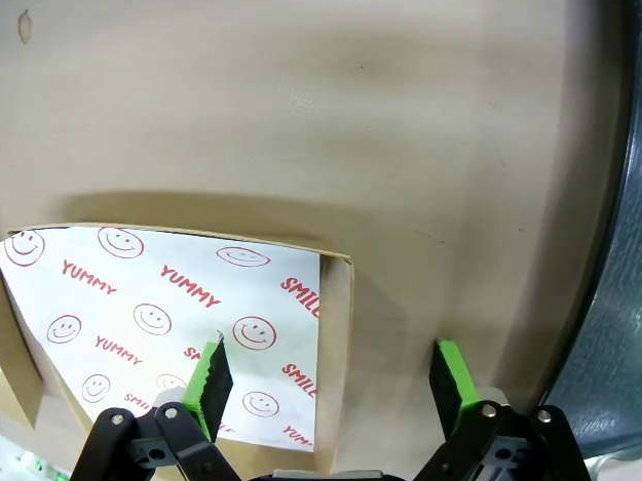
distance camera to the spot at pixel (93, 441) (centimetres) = 7
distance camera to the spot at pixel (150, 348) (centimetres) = 15
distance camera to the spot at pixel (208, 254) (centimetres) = 12
